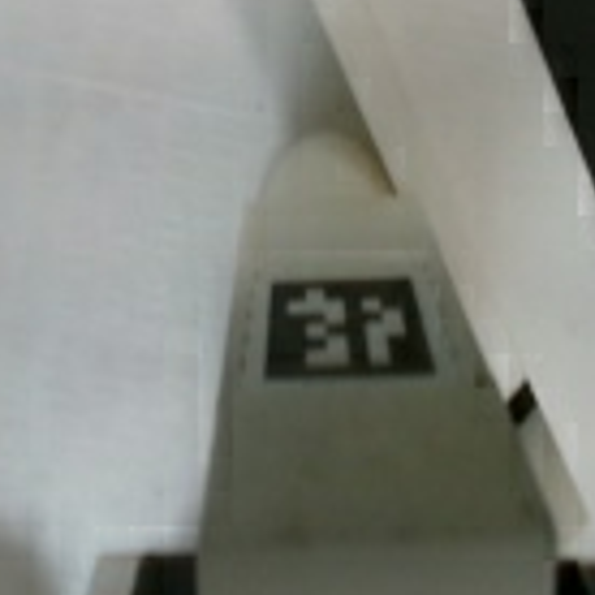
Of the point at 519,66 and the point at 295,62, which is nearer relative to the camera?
the point at 519,66

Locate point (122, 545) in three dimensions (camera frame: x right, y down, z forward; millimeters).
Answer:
(-42, 33, 165)

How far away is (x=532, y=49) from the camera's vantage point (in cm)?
11.5

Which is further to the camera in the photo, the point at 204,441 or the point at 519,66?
the point at 204,441

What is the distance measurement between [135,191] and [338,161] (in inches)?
2.06

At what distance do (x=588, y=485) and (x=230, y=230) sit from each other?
0.078 metres

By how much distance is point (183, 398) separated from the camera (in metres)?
0.158

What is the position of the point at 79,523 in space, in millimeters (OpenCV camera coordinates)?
(-52, 30, 164)

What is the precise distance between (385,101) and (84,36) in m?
0.066

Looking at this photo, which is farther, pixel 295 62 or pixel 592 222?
pixel 295 62

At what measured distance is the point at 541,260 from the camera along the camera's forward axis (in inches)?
4.83

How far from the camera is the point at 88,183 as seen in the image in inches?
5.85

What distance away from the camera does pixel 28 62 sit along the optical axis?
0.144m

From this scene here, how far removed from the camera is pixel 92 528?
0.164 meters

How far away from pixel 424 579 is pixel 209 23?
0.098m

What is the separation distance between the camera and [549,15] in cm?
14.2

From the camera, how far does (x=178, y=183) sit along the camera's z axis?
0.148 meters

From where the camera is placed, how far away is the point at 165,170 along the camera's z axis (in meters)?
0.148

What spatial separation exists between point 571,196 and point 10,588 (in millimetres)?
136

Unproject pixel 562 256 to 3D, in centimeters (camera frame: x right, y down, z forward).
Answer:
(4.8, -0.4, 12.2)

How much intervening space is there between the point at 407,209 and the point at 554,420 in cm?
4.0
